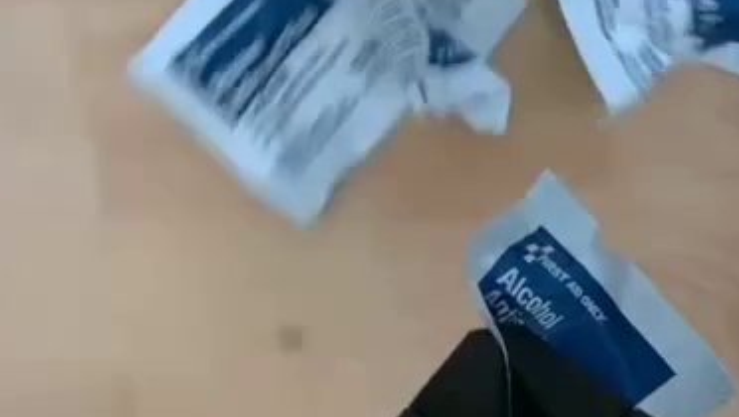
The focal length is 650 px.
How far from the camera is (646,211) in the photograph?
15.1 cm

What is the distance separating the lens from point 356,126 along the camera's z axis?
146 mm

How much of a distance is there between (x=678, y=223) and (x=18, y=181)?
15.8cm

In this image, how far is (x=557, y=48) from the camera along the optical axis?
0.452 feet

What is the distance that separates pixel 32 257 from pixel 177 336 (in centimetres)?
3.9

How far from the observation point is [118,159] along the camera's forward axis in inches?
6.07

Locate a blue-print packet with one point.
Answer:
[591, 310]

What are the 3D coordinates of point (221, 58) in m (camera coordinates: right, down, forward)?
(-0.031, -0.032, 0.143)

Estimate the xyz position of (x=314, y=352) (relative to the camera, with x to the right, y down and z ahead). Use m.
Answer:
(-0.014, 0.039, 0.172)

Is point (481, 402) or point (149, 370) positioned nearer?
point (481, 402)

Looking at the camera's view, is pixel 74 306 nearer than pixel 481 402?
No

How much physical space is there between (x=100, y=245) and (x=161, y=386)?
4.3 centimetres

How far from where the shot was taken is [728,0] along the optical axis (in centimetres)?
12.4

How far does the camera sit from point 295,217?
15.7 cm

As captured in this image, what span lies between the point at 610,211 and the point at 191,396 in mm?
122

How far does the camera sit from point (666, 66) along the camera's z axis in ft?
0.418

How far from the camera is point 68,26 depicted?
0.470 feet

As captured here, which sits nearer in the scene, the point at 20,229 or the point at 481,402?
the point at 481,402
